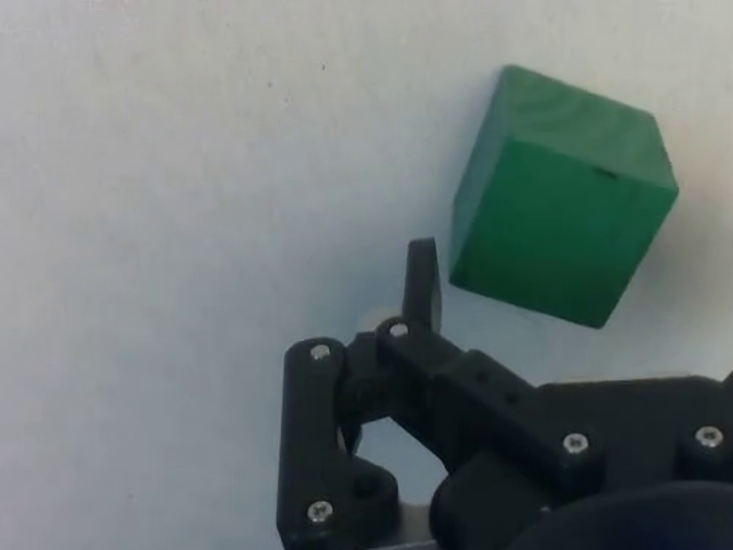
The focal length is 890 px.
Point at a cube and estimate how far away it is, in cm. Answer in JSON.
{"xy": [562, 196], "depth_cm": 23.1}
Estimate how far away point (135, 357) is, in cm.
34.2
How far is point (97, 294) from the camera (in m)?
0.324
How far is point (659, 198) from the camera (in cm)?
23.0
